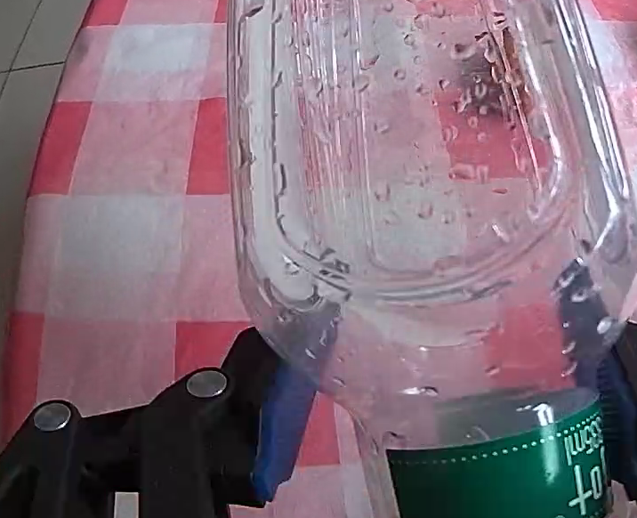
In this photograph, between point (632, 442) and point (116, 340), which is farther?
point (116, 340)

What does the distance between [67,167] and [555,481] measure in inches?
9.10

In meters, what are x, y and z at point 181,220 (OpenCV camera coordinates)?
(-0.056, -0.014, 0.221)

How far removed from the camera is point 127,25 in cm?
27.2

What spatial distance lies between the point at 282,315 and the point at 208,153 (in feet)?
0.540

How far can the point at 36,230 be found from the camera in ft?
0.715

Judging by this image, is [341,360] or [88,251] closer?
[341,360]

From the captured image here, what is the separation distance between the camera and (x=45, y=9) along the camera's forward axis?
94.4 centimetres

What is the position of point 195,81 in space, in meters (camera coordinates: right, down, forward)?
(-0.063, -0.083, 0.254)

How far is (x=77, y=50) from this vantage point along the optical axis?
26.5cm

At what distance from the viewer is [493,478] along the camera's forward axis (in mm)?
69

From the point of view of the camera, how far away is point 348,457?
178 mm

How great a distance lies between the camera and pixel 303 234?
0.085 meters

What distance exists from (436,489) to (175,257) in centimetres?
16.0

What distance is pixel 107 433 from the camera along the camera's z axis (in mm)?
83

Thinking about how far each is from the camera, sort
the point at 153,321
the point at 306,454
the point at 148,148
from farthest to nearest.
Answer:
the point at 148,148
the point at 153,321
the point at 306,454

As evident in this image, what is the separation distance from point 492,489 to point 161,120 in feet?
0.724
